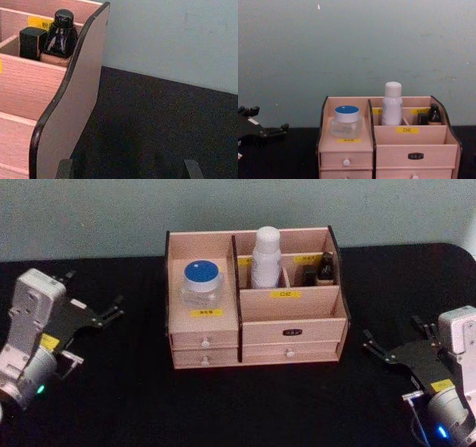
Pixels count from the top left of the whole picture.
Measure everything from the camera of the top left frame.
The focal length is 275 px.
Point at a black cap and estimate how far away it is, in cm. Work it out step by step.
Position in the image: (32, 42)
Opposite edges: (19, 40), (44, 45)
Apparent size = √((44 − 19)² + (45 − 40)²) = 25 px
True size ≈ 2.2 cm
Depth = focal length × true size / apparent size = 275 × 2.2 / 25 = 24.2 cm
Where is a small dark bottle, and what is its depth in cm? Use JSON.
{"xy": [60, 38], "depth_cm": 24.1}
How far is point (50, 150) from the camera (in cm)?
20.8
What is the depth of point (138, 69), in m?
0.48
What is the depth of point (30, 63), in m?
0.23
